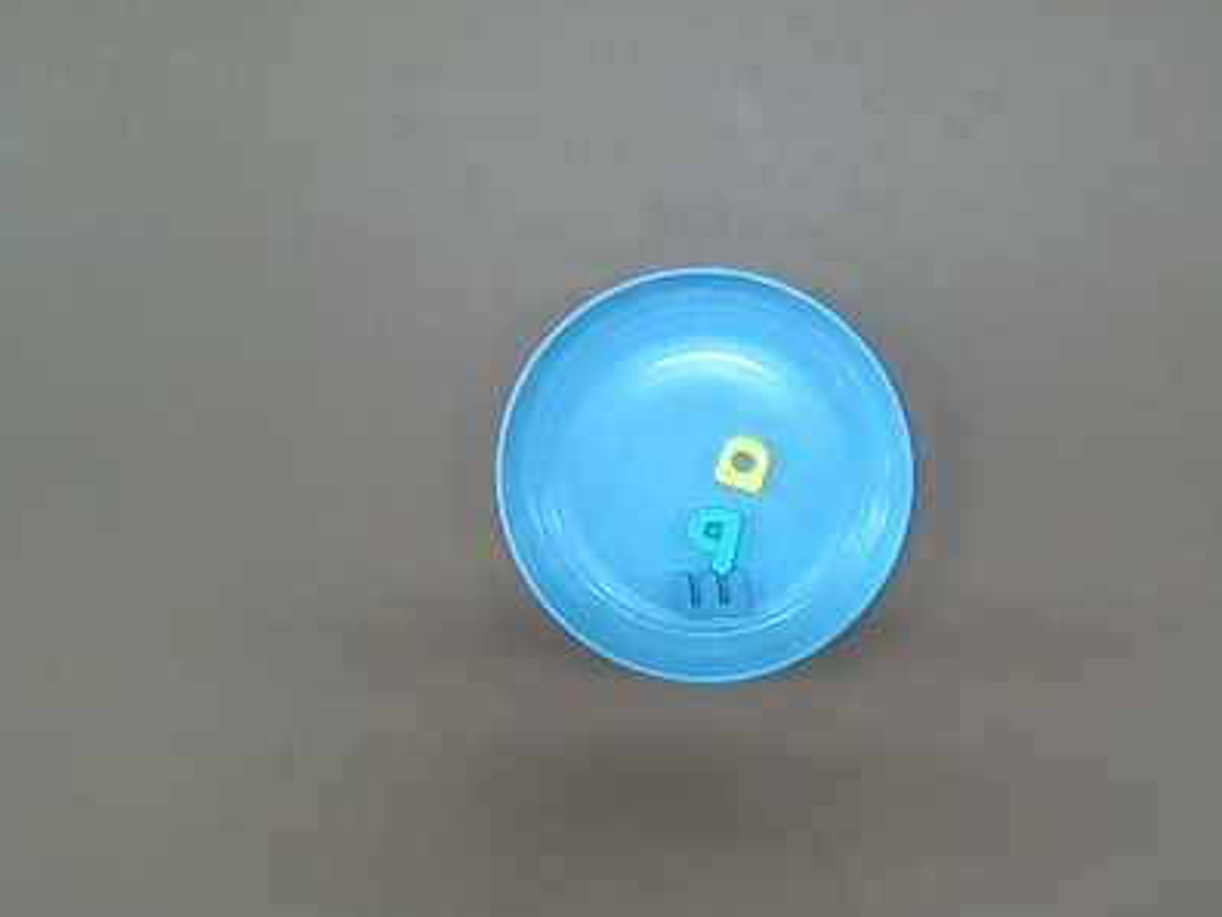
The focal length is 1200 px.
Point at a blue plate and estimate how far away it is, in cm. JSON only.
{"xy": [702, 470], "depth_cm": 58.2}
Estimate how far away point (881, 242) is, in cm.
57.1
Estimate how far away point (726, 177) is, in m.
0.568
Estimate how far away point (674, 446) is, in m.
0.580
